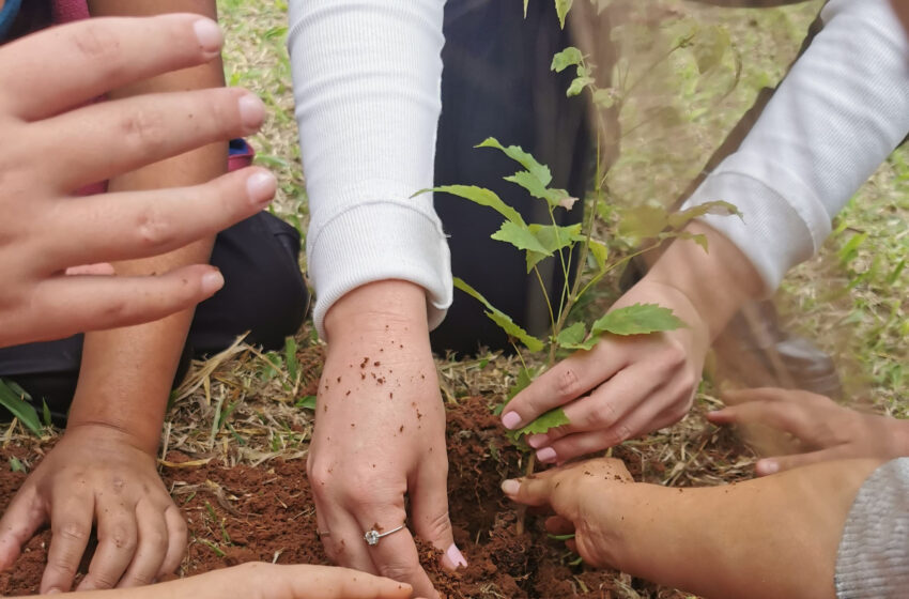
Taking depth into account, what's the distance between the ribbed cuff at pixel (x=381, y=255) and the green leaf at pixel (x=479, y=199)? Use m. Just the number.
0.109
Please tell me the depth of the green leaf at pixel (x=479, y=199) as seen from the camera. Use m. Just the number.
0.629
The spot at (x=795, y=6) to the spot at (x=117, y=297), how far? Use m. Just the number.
0.358
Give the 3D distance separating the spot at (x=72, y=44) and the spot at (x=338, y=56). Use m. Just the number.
0.266
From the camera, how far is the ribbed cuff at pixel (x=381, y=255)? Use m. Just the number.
0.714
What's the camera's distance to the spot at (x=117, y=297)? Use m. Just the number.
0.564
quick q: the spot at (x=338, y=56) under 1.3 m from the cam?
yes
